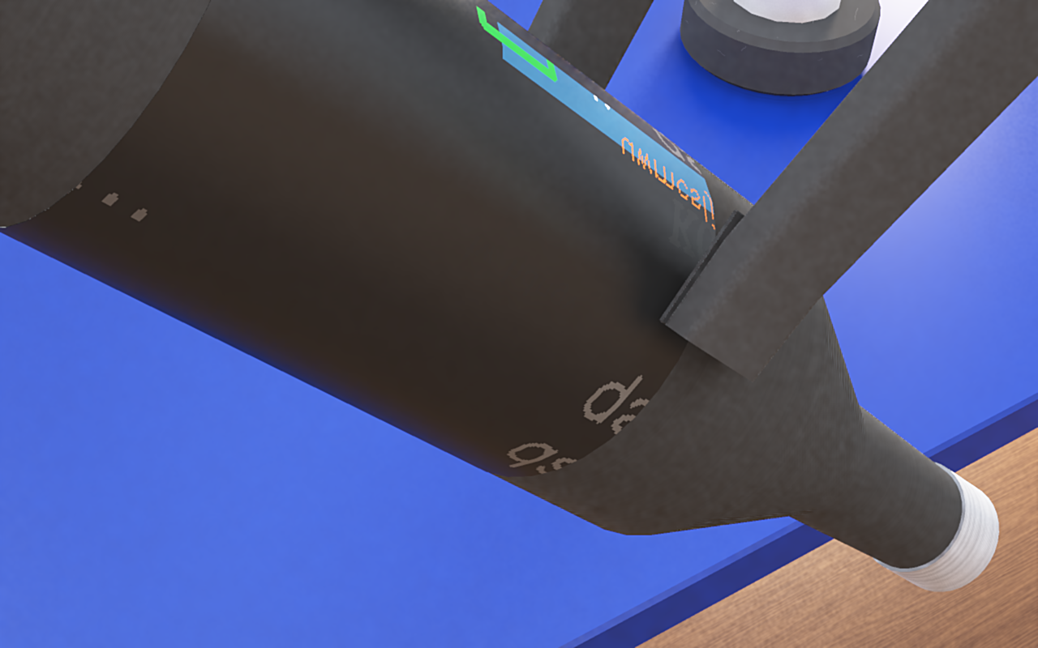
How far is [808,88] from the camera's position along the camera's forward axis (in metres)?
0.825

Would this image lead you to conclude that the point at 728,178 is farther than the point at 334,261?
Yes

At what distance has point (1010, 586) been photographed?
1360mm

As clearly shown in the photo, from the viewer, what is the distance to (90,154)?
0.696 ft

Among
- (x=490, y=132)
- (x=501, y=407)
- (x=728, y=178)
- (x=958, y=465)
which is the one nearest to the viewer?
(x=490, y=132)

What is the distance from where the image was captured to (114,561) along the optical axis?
58.7cm

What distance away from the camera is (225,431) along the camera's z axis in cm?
63.7

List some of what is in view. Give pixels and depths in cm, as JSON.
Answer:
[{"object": "bottle", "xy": [448, 257], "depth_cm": 24.4}]

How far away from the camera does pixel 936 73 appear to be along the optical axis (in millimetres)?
251

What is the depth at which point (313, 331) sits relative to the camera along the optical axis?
24.7 centimetres

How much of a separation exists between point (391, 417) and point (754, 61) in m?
0.582

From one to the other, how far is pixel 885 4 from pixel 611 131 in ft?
2.250

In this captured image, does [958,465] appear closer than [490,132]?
No

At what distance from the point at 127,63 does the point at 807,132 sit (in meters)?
0.641

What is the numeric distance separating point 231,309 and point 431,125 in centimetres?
4.4

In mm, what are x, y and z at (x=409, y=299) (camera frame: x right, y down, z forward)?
(-18, -4, 245)

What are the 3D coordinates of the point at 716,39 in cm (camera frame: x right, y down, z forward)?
(10.7, -15.4, 82.3)

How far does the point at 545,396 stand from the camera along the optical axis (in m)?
0.268
